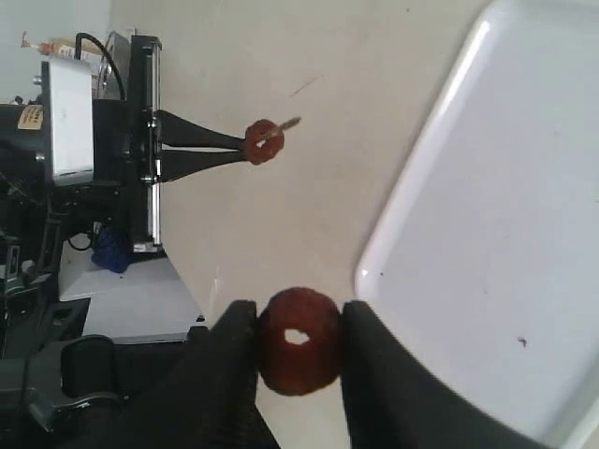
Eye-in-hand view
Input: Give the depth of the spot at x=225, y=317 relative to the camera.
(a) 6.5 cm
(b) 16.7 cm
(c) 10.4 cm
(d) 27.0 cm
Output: (c) 10.4 cm
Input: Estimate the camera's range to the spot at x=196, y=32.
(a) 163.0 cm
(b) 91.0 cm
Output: (b) 91.0 cm
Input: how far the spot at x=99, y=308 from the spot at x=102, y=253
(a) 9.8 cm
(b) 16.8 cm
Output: (b) 16.8 cm
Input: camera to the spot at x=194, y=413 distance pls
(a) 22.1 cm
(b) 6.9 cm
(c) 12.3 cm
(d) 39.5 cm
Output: (b) 6.9 cm
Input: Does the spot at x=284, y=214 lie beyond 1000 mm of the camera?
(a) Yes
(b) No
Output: (b) No
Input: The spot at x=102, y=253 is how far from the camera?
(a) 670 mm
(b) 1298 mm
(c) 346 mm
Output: (b) 1298 mm
